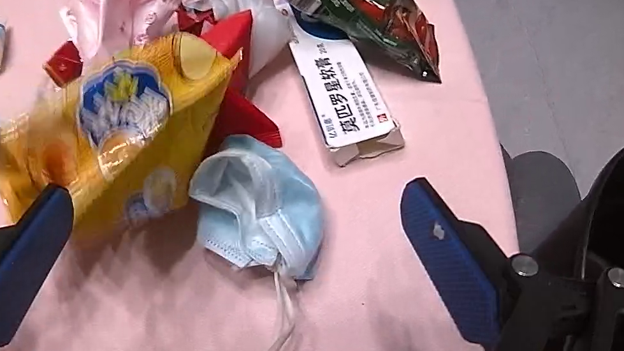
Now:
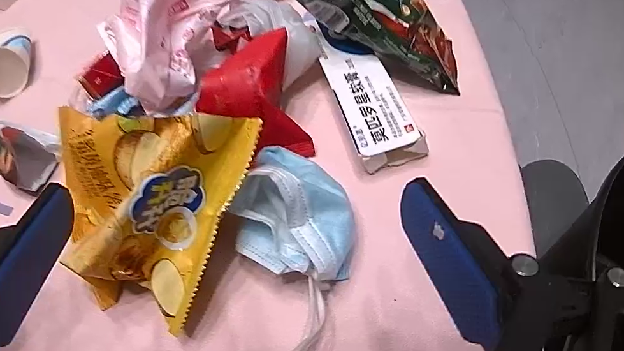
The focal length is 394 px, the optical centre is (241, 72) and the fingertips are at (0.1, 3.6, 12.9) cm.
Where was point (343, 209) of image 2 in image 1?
[313, 201]
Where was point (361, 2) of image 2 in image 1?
out of view
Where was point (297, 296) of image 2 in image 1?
[265, 293]
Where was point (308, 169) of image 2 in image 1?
[277, 159]
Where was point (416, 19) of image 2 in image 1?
[393, 1]
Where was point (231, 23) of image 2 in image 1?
[195, 6]
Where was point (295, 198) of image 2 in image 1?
[265, 185]
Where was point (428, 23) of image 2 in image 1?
[407, 6]
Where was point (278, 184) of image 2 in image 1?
[249, 169]
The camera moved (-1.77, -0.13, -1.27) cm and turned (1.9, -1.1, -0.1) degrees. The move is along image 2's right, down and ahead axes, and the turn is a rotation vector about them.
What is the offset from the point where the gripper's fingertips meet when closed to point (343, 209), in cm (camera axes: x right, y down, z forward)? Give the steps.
Match in image 1: (313, 201)
Lens distortion: too large to triangulate
Depth ≈ 18.5 cm
Right of the camera ≈ 5.2 cm
Down from the camera ≈ 6.9 cm
From the fingertips = (right, down, depth) - fingertips = (5.2, 6.9, 18.5) - (0.1, 3.6, 12.9) = (5.1, 3.3, 5.6) cm
If I closed now, would that point be between the fingertips? no
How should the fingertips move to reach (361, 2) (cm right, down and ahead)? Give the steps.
Match in image 1: out of view, so can't triangulate
Depth ≈ 24.9 cm
Right of the camera ≈ 7.9 cm
Down from the camera ≈ -4.6 cm
From the fingertips = (right, down, depth) - fingertips = (7.9, -4.6, 24.9) - (0.1, 3.6, 12.9) = (7.8, -8.2, 12.0) cm
If I closed now, would that point be between the fingertips? no
